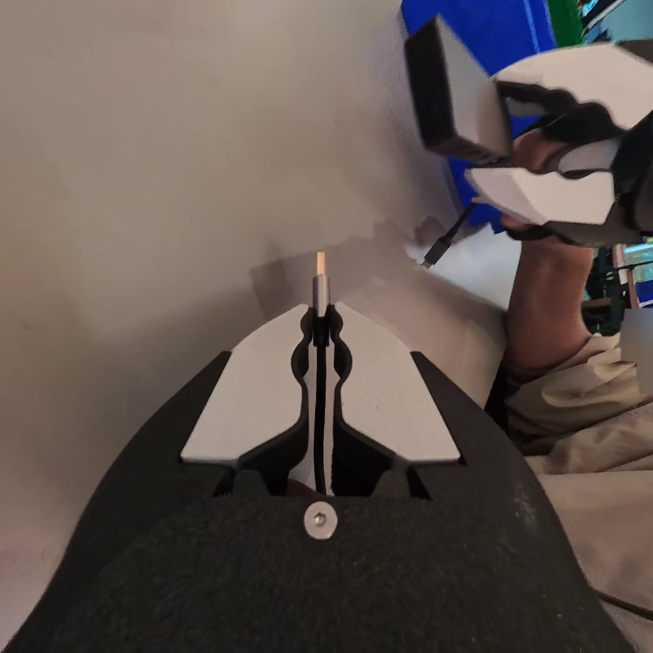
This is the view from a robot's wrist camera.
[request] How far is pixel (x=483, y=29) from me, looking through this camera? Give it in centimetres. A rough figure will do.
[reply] about 28 cm
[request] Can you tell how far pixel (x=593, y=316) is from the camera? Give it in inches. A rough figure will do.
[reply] about 90 in
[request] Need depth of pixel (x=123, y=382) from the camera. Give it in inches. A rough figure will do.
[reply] about 4 in
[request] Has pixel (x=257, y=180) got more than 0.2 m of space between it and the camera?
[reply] nope
